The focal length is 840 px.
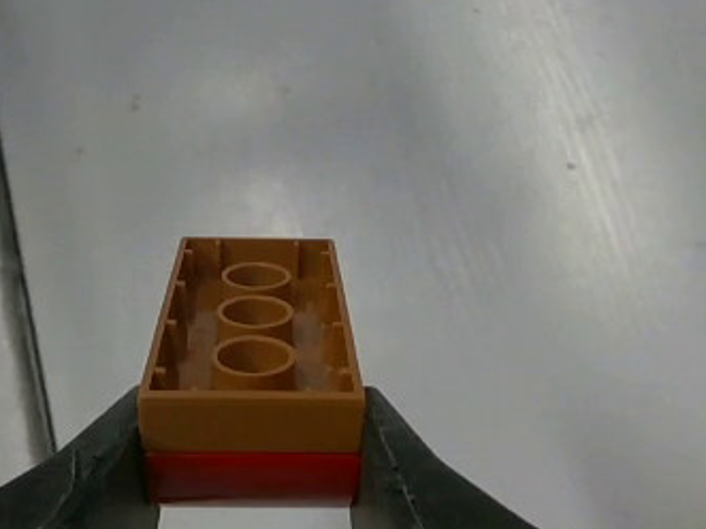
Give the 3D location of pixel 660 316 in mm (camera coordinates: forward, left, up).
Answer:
(365, -129, -22)

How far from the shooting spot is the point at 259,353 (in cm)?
13.1

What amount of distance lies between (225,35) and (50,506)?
37.9 centimetres

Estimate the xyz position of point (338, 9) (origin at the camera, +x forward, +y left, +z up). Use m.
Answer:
(0.424, 0.008, 0.127)

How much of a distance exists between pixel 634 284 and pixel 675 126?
71 millimetres

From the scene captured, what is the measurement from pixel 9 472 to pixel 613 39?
36.2 centimetres

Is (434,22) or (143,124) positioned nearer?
(434,22)

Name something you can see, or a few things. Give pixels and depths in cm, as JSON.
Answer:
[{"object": "orange-brown brick", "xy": [252, 338], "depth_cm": 13.2}, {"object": "red brick", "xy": [252, 472], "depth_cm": 12.0}]

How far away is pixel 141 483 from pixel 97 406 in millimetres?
320

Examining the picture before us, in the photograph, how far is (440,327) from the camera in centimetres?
38.5

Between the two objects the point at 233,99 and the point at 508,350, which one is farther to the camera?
the point at 233,99

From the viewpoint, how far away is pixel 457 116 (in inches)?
15.76

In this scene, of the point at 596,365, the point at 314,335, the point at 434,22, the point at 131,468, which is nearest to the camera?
the point at 131,468

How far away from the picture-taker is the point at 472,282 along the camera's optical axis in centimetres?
38.5

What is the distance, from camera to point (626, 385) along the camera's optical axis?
0.363 m

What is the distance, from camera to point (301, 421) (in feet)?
0.384

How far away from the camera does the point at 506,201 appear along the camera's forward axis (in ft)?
1.273

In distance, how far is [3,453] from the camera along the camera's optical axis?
0.421m
